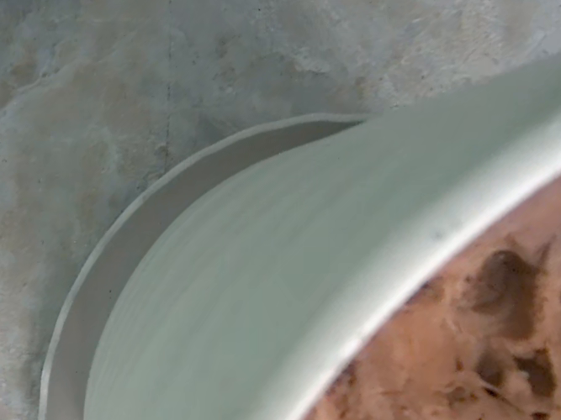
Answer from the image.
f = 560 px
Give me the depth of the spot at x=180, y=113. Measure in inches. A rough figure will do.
The spot at x=180, y=113 sits about 9 inches away.
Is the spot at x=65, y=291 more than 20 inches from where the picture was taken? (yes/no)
no
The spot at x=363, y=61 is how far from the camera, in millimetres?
Its depth is about 248 millimetres.
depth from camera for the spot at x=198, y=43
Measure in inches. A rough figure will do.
Approximately 9 inches.
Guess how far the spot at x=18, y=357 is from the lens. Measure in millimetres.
Looks like 203 millimetres.
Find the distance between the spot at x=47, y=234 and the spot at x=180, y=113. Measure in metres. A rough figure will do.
My estimate is 0.07 metres.
